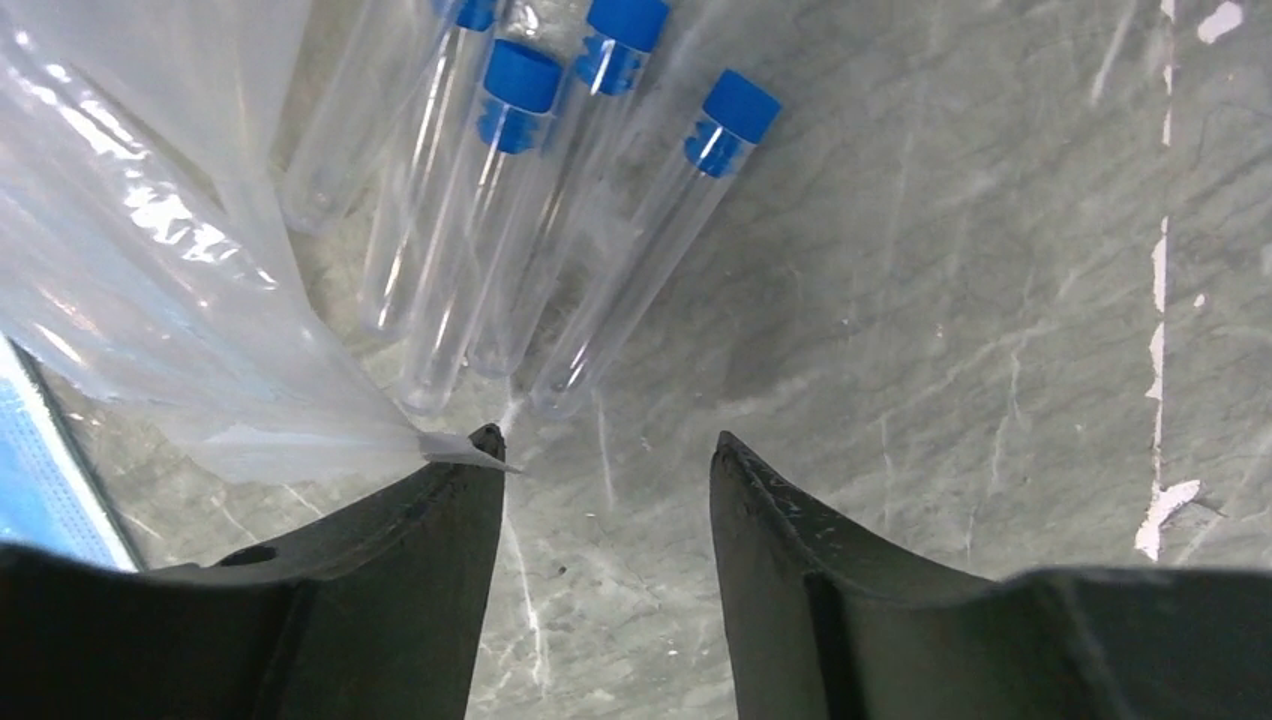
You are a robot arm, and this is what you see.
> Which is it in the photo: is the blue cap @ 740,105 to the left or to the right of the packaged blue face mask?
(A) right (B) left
(A) right
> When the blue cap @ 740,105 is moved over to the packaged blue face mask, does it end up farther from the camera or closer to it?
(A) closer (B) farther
(B) farther
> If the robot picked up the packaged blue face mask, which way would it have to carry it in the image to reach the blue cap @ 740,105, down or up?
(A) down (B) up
(B) up
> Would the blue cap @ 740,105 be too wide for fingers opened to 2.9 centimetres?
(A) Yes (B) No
(B) No
